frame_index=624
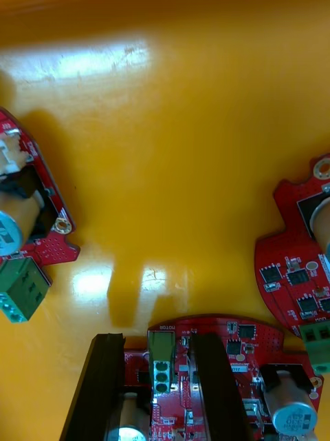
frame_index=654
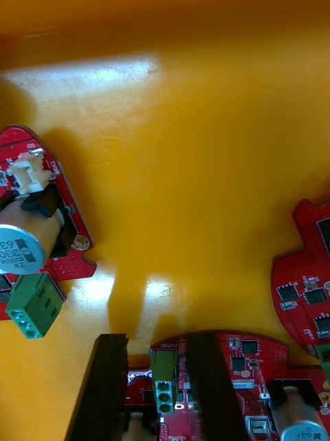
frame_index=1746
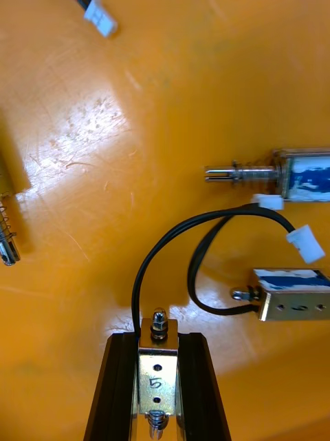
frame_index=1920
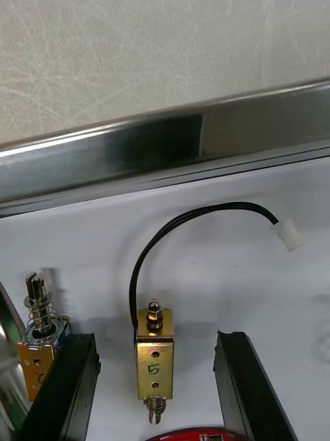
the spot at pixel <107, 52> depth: 8cm.
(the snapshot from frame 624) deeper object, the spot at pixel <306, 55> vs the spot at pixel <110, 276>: The spot at pixel <110, 276>.
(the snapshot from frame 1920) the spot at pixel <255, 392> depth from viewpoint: 7cm.
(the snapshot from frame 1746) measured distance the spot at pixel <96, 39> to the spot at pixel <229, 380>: 15cm.
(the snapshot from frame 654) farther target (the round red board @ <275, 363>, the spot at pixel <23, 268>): The round red board @ <275, 363>.
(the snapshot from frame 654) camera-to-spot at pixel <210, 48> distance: 7cm.
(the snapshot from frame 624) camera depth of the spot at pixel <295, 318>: 10cm.
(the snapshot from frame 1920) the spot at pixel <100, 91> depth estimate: 8cm.
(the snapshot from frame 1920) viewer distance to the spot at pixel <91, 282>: 10cm.
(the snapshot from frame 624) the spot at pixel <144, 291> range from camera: 10cm.
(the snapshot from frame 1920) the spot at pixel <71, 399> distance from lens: 7cm.
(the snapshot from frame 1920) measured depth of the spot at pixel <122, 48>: 8cm.
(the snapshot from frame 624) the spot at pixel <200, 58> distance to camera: 7cm.
